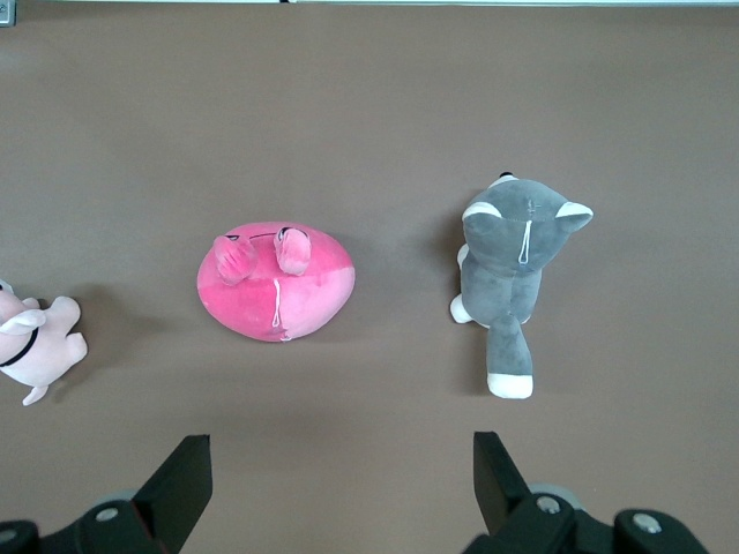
Input: Which is further into the scene, the pink toy near (277, 283) or the point at (422, 436)?
Output: the point at (422, 436)
